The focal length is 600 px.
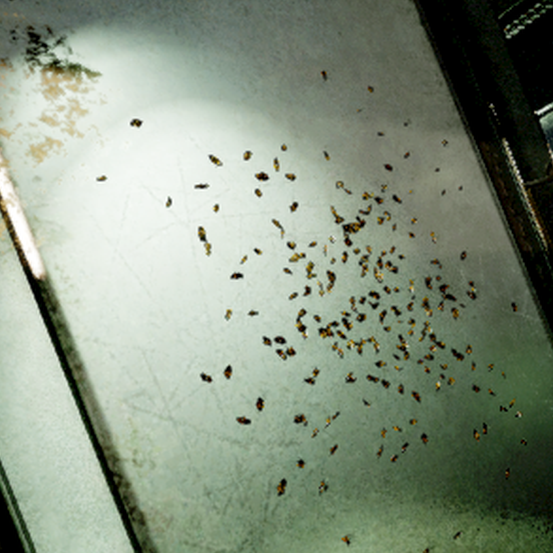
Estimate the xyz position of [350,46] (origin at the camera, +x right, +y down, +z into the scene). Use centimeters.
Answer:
(25, -75, 199)

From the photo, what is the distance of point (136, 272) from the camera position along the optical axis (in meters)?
1.43

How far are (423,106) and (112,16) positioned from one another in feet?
3.45

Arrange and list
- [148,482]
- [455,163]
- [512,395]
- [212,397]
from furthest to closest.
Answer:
[455,163]
[512,395]
[212,397]
[148,482]

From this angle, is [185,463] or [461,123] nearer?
[185,463]

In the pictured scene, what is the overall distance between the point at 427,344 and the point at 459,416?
244mm

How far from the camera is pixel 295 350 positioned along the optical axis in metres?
1.57

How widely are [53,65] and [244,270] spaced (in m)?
0.63

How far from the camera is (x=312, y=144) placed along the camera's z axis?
1797mm

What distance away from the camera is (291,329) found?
1586mm

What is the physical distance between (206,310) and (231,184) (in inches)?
13.9

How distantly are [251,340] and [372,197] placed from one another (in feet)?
2.10

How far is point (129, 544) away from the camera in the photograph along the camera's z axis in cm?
123

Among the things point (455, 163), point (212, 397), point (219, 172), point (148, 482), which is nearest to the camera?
point (148, 482)

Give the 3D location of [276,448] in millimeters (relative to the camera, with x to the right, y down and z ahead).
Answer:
(4, 419, 1472)

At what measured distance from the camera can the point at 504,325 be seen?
2.01 meters

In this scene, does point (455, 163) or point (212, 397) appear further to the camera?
point (455, 163)

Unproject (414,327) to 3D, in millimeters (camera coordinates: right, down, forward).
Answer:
(422, 156, 1798)

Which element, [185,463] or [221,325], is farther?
[221,325]

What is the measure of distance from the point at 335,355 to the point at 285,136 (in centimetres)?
64

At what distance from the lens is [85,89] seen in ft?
4.91

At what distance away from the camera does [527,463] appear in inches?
74.1

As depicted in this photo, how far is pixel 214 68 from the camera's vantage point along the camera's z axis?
1697 mm
